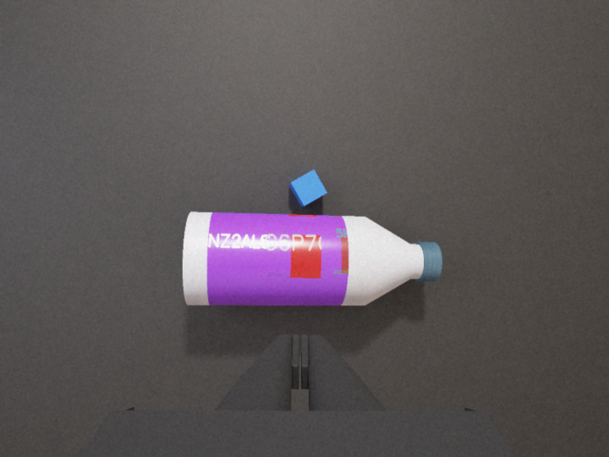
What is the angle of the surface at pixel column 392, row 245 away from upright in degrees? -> 47
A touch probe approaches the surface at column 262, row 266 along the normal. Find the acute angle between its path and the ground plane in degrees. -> 88
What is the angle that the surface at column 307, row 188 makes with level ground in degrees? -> 0
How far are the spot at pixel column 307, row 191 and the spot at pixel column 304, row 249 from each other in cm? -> 6.0
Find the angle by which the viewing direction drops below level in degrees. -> 83
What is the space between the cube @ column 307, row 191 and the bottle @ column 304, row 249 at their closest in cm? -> 0.9
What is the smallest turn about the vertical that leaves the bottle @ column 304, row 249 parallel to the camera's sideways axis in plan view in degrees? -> 2
